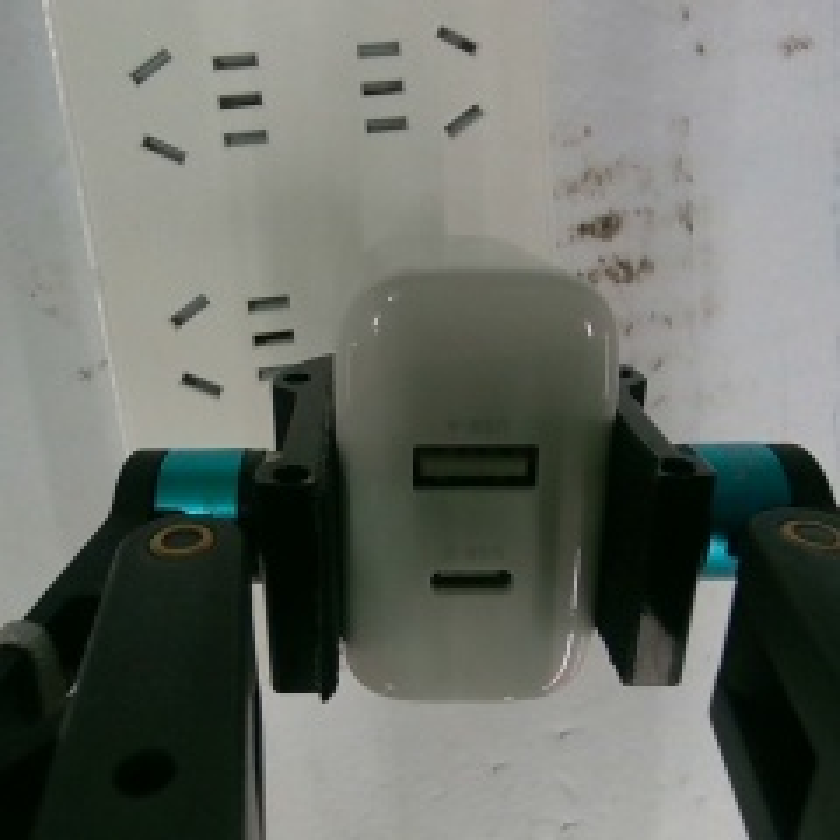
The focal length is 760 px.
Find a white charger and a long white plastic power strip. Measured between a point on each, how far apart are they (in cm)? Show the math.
White charger: pixel (477, 369), depth: about 8.7 cm
Long white plastic power strip: pixel (299, 131), depth: about 13.5 cm
Offset in the image plane: about 5.2 cm
Depth offset = 13.5 - 8.7 = 4.8 cm
Distance = sqrt(offset in the image plane^2 + depth offset^2) = sqrt(5.2^2 + 4.8^2) = 7.1 cm
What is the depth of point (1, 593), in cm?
17.3
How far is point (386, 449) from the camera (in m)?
0.089
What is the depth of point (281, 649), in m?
0.087
